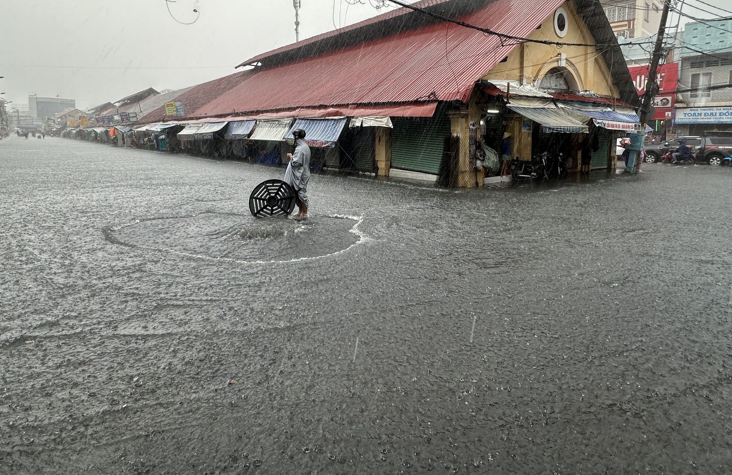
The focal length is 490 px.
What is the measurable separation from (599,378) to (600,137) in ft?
72.3

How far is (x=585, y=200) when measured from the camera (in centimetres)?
1203

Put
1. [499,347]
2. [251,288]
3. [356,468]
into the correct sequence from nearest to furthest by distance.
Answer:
[356,468]
[499,347]
[251,288]

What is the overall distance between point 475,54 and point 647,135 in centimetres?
2402

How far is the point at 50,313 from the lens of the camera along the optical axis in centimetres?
440

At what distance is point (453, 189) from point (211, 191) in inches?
267

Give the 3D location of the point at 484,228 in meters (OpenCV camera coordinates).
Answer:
(2.01, -0.16, 8.30)

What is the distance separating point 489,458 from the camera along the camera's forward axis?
248 centimetres

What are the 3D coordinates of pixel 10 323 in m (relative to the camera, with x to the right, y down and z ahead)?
(-2.93, 0.69, 4.19)

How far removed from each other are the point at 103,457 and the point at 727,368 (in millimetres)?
3887

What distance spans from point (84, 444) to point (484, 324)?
2890mm

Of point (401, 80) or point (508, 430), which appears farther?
point (401, 80)

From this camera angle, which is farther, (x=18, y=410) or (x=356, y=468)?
(x=18, y=410)

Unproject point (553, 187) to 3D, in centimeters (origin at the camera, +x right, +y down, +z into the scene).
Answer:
(583, -157, 1510)

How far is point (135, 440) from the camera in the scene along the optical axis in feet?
8.66

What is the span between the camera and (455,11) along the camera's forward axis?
20.5 metres

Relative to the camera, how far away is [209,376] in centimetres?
329

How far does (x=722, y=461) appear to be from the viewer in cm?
246

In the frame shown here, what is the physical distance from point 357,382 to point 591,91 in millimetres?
20673

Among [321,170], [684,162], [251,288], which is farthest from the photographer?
[684,162]

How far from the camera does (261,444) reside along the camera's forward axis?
2.60m

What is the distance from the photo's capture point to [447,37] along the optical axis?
1918cm

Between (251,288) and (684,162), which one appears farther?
(684,162)
